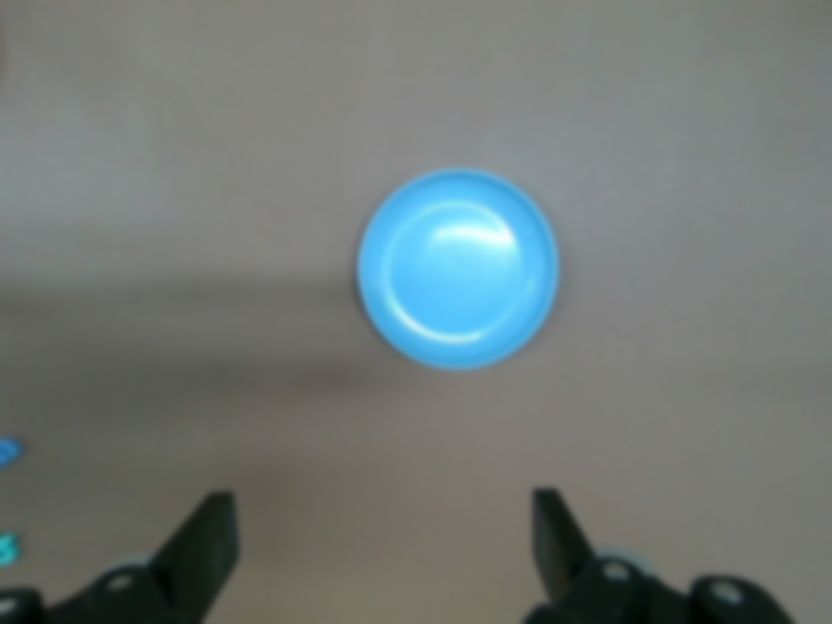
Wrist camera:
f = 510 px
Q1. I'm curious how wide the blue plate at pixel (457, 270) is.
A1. 19.7 centimetres

